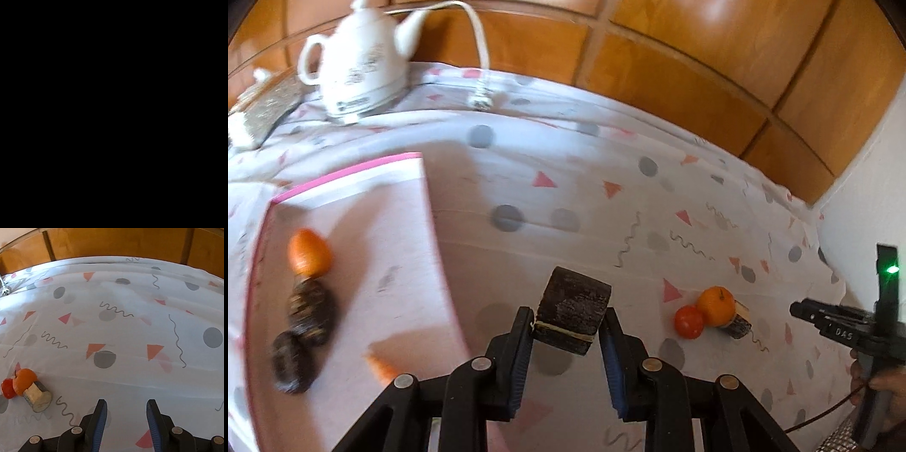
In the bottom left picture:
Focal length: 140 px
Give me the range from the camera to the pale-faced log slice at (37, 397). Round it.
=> 14 centimetres
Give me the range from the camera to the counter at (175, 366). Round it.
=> 18 centimetres
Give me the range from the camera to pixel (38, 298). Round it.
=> 30 centimetres
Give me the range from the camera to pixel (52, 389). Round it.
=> 17 centimetres
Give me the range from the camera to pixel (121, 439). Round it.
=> 13 centimetres
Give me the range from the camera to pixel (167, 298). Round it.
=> 24 centimetres
